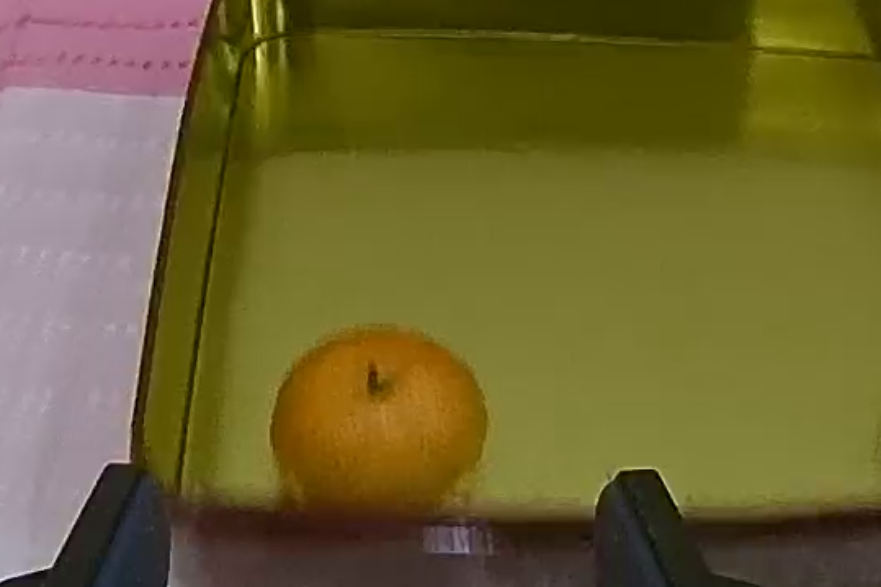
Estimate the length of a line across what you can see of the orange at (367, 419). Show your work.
Real size ≈ 4.2 cm
Edge pixels: (269, 415), (489, 426)
Size in the image = √((489 - 269)² + (426 - 415)²) = 220 px
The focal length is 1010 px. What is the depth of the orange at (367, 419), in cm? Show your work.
Distance from the camera = focal length × real size / size in the image = 1010 × 4.2 / 220 = 19.3 cm
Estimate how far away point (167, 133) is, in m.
0.274
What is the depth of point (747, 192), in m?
0.263
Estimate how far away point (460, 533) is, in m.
0.153
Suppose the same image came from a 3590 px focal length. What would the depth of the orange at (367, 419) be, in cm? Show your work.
Distance from the camera = focal length × real size / size in the image = 3590 × 4.2 / 220 = 68.5 cm
